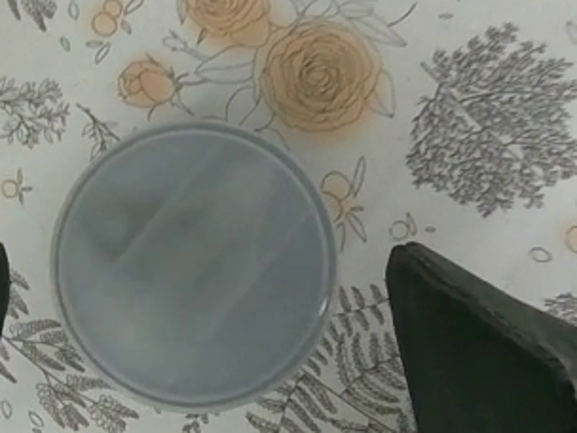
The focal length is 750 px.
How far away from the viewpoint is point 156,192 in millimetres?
174

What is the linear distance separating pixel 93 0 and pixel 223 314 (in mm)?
132

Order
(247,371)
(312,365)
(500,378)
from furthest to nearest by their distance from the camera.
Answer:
(312,365), (247,371), (500,378)

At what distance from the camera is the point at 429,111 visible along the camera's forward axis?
0.817 ft

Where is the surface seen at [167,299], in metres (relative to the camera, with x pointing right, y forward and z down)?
(-0.028, 0.171, 0.019)

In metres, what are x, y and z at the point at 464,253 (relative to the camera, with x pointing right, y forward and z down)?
(0.055, 0.246, 0.011)

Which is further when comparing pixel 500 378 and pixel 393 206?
pixel 393 206

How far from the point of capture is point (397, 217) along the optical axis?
0.806ft

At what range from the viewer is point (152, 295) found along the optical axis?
17.1cm

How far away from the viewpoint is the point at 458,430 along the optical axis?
0.12 metres

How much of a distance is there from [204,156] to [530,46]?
0.13 metres

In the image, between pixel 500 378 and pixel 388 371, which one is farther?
pixel 388 371

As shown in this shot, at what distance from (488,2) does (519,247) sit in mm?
82

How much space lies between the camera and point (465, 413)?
113mm

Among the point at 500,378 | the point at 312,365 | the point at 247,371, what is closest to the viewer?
the point at 500,378

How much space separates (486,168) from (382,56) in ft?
0.16

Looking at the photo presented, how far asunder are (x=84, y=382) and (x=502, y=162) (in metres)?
0.15

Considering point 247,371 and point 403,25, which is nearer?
point 247,371

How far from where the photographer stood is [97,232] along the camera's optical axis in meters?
0.17

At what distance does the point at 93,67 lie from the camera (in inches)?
9.59

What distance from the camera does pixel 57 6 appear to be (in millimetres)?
244

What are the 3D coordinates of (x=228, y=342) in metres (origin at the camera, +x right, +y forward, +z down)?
(-0.014, 0.171, 0.029)

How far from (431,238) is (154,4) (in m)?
0.12
